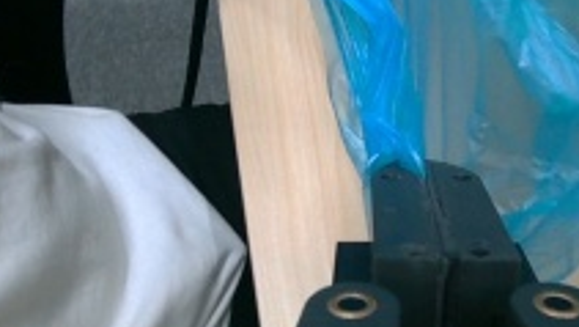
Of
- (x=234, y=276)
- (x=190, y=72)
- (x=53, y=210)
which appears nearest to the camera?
(x=53, y=210)

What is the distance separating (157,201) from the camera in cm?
41.3

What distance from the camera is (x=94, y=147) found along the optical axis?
17.43 inches

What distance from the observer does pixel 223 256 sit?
403 mm

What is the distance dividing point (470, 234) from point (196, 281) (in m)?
0.308

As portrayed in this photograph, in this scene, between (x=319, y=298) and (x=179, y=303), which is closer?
(x=319, y=298)

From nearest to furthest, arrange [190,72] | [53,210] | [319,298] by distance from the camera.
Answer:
[319,298], [53,210], [190,72]

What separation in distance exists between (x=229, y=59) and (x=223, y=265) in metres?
0.152

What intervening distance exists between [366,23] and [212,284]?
11.64 inches

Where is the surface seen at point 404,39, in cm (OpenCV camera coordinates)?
(2.4, -2.5, 11.9)

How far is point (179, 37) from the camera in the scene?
1372mm

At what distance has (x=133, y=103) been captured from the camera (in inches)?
49.99

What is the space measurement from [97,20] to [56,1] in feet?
3.093

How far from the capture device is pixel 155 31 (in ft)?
4.550

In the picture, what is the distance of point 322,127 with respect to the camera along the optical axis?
0.404m

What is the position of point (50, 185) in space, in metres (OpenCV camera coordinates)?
(-0.132, 0.012, 0.355)

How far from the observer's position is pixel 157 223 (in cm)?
39.6

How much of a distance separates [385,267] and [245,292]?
1.075 ft

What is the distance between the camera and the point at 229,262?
40.3cm

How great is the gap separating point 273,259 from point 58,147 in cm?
18.2

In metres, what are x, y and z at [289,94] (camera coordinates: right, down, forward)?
(0.002, -0.048, 0.424)

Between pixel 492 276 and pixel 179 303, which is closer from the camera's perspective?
pixel 492 276
